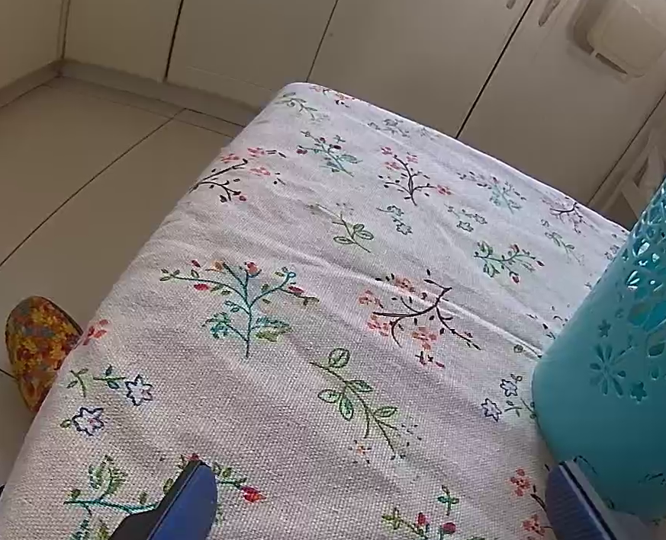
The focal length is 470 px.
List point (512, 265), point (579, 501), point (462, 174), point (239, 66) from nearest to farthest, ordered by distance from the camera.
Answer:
point (579, 501) < point (512, 265) < point (462, 174) < point (239, 66)

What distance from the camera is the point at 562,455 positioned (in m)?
0.157

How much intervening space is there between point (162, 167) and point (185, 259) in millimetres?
873

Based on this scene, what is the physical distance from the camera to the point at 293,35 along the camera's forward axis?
38.49 inches

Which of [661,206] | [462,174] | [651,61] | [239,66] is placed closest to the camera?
[661,206]

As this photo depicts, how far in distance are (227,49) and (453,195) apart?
0.947 meters

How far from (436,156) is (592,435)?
224 millimetres

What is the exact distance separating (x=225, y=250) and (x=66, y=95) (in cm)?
123.8

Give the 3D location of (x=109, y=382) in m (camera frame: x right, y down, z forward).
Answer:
(-0.068, 0.031, 0.127)

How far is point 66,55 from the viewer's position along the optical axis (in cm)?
108.4

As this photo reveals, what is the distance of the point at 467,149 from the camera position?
0.347 metres

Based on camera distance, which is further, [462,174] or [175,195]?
[175,195]

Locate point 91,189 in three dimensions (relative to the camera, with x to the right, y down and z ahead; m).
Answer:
(-0.485, -0.176, 0.850)

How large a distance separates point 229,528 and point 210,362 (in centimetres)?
5.4

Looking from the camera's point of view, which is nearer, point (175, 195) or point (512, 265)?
point (512, 265)

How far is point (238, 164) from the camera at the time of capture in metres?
0.232

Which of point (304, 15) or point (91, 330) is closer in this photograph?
point (91, 330)

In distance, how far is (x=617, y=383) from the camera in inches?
5.37

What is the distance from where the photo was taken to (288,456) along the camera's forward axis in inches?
5.10

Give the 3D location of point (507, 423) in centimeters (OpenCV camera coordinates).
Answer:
(6.8, 5.9, 16.6)

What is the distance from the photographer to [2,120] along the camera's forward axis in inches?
36.95

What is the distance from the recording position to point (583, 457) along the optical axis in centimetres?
14.9

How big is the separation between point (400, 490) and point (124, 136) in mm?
1089
